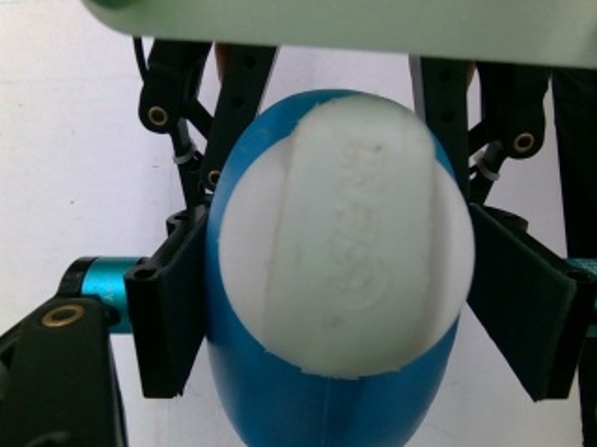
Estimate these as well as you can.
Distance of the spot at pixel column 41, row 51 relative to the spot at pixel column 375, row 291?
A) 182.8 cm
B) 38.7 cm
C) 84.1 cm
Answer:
B) 38.7 cm
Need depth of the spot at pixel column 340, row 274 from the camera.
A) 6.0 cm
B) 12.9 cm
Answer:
A) 6.0 cm
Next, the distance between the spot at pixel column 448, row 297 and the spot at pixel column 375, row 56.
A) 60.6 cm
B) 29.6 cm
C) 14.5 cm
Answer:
B) 29.6 cm
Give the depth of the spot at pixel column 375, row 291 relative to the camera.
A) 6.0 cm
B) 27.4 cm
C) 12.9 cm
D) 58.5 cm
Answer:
A) 6.0 cm
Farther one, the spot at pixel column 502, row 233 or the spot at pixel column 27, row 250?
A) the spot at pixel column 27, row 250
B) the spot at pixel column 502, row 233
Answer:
A) the spot at pixel column 27, row 250
